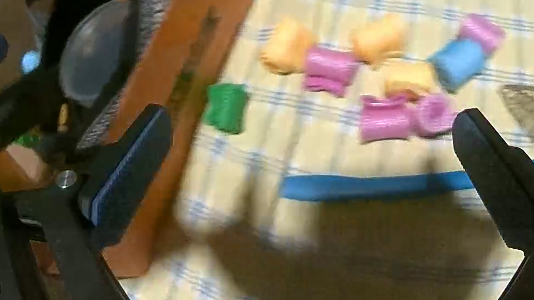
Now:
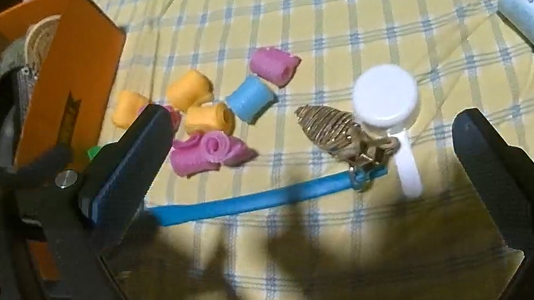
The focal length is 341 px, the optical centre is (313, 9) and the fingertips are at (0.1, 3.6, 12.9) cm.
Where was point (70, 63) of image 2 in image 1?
out of view
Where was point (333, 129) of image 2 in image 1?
out of view
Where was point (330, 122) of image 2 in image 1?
out of view
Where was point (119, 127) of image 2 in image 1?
[269, 64]
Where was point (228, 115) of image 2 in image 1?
[440, 78]
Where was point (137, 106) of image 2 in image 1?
[302, 42]
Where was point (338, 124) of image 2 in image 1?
out of view
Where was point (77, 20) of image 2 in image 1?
out of view
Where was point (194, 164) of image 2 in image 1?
[399, 129]
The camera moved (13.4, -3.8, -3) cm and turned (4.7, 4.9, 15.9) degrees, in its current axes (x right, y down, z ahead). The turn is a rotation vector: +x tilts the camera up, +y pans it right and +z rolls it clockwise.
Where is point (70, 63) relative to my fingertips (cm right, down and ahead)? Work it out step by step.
Match in image 1: out of view, so can't triangulate
Depth: about 24.5 cm
Right of the camera: about -21.7 cm
Down from the camera: about 4.8 cm
Offset = (right, down, depth) - fingertips = (-21.7, 4.8, 24.5) - (0.1, 3.6, 12.9) = (-21.8, 1.2, 11.6) cm
Would closing now pinch that exact spot? no
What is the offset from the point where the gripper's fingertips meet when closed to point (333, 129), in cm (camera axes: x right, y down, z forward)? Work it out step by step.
Match in image 1: out of view, so can't triangulate
Depth: about 21.4 cm
Right of the camera: about 1.3 cm
Down from the camera: about 7.9 cm
Offset = (right, down, depth) - fingertips = (1.3, 7.9, 21.4) - (0.1, 3.6, 12.9) = (1.2, 4.3, 8.5) cm
Would closing now pinch that exact spot? no
